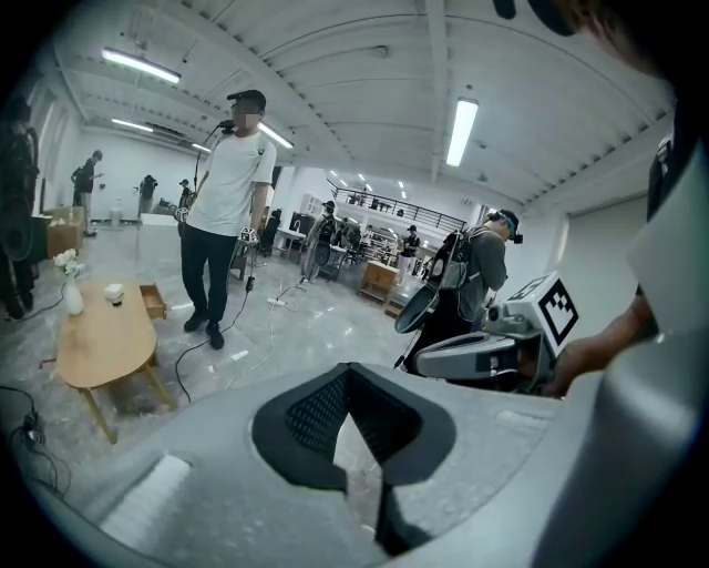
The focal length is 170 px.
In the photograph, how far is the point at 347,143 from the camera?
2.72m

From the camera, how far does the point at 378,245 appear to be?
15.188 feet

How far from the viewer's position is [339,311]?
2.43 metres

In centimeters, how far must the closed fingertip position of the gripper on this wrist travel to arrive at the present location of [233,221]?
123.8

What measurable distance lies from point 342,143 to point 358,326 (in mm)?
3416

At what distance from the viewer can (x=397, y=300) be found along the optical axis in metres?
3.22

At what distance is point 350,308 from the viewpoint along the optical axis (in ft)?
8.61

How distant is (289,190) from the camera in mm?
3936

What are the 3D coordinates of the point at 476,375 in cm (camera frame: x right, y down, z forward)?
(11.7, 8.8, 12.4)

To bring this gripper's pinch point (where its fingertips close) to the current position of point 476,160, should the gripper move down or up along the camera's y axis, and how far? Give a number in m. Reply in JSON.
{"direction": "up", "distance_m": 1.892}

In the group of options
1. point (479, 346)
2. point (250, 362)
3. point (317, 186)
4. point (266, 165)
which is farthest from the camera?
point (317, 186)

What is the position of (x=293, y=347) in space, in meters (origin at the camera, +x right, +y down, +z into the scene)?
(-0.543, 0.601, 1.423)

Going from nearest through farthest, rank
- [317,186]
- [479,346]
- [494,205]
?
[479,346] → [494,205] → [317,186]

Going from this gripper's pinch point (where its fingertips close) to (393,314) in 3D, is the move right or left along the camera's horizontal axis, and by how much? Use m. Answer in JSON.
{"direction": "right", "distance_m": 0.724}

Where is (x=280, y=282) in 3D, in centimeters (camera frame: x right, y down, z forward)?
(-120.6, 0.4, 268.5)

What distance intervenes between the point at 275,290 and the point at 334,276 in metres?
1.55

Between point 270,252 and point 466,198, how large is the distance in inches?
180.84

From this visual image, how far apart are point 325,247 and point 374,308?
1412 millimetres

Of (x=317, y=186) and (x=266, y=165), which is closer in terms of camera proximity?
(x=266, y=165)

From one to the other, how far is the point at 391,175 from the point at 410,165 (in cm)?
43.4

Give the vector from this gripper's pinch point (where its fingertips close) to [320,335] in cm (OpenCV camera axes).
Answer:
(-35.0, 52.4, 162.8)

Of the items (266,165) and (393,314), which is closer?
(266,165)

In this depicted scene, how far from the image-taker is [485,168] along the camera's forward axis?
6.229ft

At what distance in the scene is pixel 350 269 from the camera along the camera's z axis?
415.3cm

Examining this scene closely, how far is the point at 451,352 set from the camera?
0.14m

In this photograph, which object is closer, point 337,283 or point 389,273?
point 389,273

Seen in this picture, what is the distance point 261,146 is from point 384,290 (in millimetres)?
2873
